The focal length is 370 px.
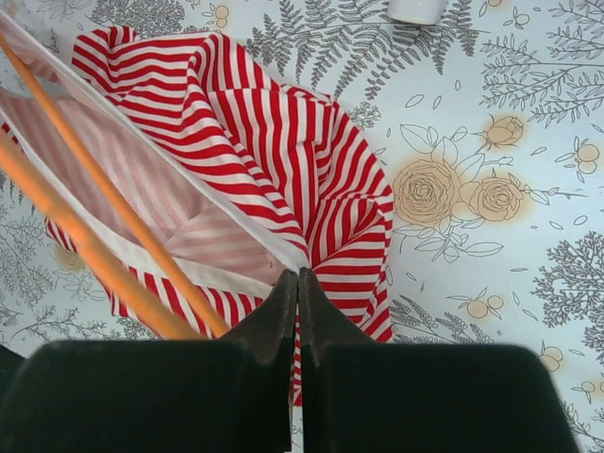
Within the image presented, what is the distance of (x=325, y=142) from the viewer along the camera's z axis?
226 mm

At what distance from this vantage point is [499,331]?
0.219 metres

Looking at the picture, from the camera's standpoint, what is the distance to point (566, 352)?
0.209 metres

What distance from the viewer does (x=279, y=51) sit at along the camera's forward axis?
0.257m

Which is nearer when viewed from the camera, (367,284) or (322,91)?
(367,284)

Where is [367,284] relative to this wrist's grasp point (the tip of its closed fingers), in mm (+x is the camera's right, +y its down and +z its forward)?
(36, 10, 50)

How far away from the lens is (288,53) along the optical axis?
0.255m

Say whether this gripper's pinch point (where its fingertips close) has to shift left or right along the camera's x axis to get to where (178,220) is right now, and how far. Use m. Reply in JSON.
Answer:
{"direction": "left", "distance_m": 0.074}

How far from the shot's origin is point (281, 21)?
0.256 m

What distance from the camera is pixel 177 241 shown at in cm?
22.4

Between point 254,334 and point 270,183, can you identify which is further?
point 270,183

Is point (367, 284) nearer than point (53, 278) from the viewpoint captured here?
Yes

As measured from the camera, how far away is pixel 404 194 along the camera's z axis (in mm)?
234

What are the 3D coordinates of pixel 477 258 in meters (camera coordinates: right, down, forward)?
(0.105, 0.016, 0.222)

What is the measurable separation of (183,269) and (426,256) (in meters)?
0.148

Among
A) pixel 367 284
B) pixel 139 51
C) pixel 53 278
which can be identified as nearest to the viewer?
pixel 367 284

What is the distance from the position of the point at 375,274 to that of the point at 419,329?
6.2 cm

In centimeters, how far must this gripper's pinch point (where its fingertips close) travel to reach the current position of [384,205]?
7.7

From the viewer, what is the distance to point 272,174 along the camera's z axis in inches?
8.92

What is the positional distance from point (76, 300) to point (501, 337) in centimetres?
32.7

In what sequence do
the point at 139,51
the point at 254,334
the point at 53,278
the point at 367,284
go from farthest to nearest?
the point at 53,278
the point at 139,51
the point at 367,284
the point at 254,334

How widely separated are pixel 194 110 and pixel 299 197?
82 millimetres

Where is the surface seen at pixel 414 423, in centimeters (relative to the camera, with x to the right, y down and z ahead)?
(0.9, 1.6, 3.0)

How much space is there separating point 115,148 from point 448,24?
222mm

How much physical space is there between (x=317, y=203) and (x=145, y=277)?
116mm

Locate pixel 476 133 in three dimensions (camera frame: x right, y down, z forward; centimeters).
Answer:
(10.4, -5.8, 22.1)

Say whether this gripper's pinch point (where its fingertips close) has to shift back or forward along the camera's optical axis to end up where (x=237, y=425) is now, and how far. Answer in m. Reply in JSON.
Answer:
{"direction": "back", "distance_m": 0.112}
